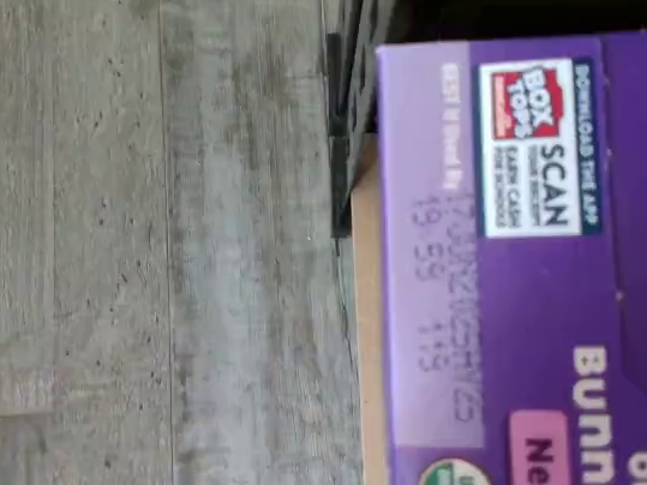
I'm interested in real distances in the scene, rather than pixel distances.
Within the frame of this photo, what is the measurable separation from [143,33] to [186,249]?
0.118 metres

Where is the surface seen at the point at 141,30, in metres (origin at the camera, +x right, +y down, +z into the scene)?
(-0.097, -0.112, 0.392)

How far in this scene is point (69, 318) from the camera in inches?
14.31

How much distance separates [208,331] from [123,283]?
5.0 cm

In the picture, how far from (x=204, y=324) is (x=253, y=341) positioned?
2.6 cm

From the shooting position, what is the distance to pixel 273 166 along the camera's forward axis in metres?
0.382

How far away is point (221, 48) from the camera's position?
39.2 centimetres

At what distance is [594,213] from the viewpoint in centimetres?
10.0

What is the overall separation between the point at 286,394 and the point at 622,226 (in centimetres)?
28.1

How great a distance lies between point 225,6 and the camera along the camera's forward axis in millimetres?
396

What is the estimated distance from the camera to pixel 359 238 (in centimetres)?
30.5

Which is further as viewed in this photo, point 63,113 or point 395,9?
point 63,113

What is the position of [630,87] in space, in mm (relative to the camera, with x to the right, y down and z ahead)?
(43, -22, 102)

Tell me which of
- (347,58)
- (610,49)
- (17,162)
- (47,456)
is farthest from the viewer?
(17,162)

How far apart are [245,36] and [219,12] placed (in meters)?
0.019

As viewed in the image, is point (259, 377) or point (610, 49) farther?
point (259, 377)

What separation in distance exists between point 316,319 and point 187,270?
0.231ft

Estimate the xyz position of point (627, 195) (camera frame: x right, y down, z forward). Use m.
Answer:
(0.042, -0.006, 0.100)

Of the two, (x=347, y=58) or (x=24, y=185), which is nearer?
(x=347, y=58)

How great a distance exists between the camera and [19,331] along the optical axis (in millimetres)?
361

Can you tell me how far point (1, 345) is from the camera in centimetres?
36.0

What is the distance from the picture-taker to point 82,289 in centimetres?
36.6

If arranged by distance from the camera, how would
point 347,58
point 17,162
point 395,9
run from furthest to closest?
point 17,162 > point 347,58 > point 395,9
